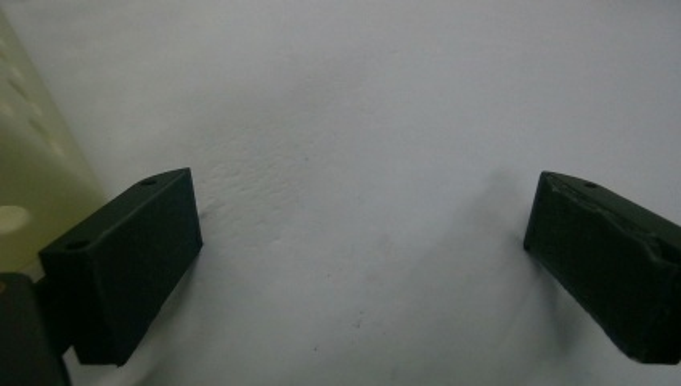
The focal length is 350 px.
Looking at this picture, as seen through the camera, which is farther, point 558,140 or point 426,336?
point 558,140

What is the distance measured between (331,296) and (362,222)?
0.075 feet

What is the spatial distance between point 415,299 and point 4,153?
0.320ft

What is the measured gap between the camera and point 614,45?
13.9 cm

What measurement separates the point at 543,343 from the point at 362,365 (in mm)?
48

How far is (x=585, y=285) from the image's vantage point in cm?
6.9

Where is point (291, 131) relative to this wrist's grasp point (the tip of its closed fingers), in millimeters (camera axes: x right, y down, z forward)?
(-26, -22, 3)

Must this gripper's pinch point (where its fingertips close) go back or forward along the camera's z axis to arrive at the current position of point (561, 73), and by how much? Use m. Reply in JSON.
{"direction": "forward", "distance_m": 0.020}

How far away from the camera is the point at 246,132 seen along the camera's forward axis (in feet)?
0.373

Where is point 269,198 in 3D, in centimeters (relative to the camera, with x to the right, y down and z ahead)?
(-2.1, 0.2, 10.5)

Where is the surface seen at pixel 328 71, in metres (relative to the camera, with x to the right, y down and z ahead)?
(-0.004, -0.044, 0.126)

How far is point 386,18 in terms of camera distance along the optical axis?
0.139 m

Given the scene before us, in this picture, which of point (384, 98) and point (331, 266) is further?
point (384, 98)

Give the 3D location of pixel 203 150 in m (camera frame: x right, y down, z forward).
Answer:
(-0.044, -0.014, 0.110)

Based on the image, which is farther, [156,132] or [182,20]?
[182,20]

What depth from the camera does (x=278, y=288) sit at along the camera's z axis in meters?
0.094

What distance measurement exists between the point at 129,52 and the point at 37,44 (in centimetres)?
3.3

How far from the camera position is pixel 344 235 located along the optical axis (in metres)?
0.101

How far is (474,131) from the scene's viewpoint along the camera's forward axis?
0.118 metres

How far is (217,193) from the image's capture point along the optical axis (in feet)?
0.343

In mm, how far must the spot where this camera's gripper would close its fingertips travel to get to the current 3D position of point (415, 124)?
30

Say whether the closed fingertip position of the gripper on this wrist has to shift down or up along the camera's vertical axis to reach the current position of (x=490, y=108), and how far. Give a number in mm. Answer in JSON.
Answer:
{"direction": "up", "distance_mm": 32}

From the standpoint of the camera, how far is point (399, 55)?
0.131 meters

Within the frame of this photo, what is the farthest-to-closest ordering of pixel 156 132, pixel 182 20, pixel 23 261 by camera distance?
pixel 182 20 → pixel 156 132 → pixel 23 261

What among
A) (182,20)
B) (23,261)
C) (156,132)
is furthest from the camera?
(182,20)

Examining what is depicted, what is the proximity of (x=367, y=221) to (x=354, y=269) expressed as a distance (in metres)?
0.015

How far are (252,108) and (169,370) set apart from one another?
0.080 meters
